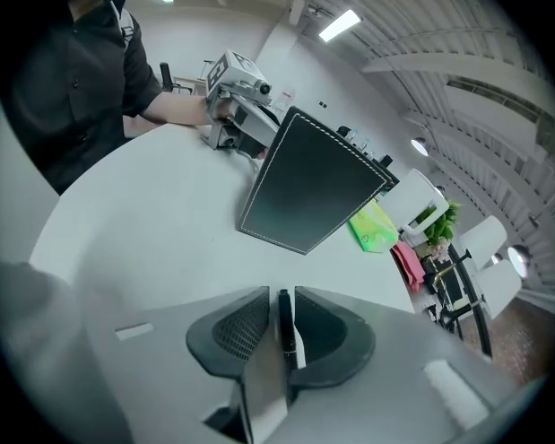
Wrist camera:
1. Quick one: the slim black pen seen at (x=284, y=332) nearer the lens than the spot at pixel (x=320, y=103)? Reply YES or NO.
YES
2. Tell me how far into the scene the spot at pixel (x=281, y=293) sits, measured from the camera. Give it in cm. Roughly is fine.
Around 12 cm.
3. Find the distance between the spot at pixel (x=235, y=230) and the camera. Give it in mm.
The depth is 137 mm.
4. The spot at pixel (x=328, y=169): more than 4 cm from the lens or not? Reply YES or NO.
YES
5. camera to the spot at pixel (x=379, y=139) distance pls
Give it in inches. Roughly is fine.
Somewhere near 116 in.
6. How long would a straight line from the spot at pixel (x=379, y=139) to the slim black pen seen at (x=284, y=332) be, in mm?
It's about 4755 mm.
